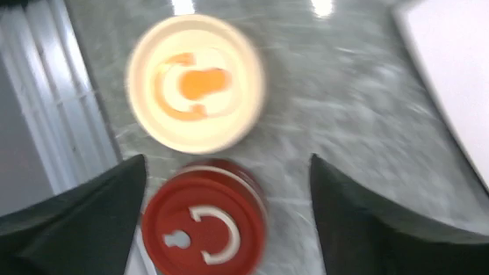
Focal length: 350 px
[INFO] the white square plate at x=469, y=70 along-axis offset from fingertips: 14.6cm
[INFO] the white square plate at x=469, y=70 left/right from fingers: 20.6cm right
